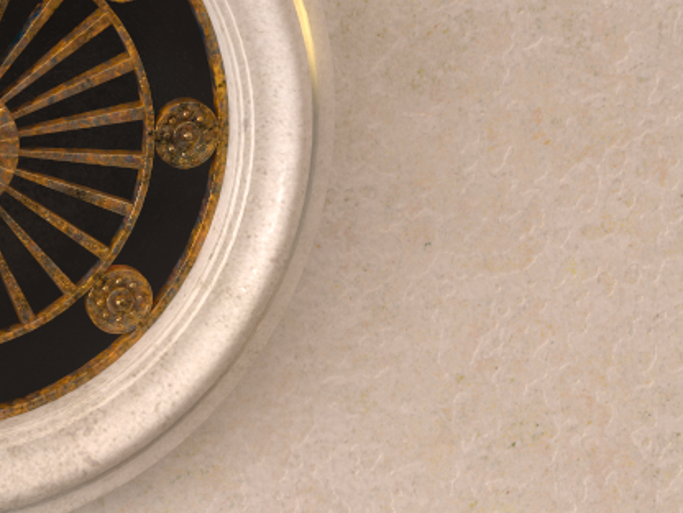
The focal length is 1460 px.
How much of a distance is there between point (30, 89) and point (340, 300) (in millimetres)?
689

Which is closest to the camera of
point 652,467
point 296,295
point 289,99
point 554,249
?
point 289,99

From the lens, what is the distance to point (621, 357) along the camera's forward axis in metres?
2.77

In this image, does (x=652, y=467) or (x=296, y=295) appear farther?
(x=652, y=467)

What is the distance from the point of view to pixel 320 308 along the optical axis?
8.22ft

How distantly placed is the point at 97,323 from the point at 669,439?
1.18 meters

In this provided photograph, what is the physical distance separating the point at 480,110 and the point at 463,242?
0.24 meters

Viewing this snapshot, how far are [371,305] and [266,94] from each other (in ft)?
1.53

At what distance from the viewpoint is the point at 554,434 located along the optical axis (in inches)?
108

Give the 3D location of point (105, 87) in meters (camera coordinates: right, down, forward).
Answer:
(-0.42, -0.30, 2.62)

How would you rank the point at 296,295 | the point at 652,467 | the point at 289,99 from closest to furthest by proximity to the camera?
1. the point at 289,99
2. the point at 296,295
3. the point at 652,467

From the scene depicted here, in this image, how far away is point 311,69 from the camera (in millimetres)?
2309

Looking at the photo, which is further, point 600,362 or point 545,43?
point 600,362

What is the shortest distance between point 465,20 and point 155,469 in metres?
0.91

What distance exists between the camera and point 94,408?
2317mm

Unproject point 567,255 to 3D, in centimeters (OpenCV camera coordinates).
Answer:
(41, 0, 268)

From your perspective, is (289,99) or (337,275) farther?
(337,275)

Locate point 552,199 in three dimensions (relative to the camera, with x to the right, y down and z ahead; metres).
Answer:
(0.38, -0.10, 2.63)

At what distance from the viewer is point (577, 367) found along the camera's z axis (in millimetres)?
2737

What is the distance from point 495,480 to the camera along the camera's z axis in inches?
107

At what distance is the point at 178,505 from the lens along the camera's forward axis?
247 cm

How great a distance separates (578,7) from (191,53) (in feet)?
2.20

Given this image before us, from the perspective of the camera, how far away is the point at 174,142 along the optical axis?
229cm
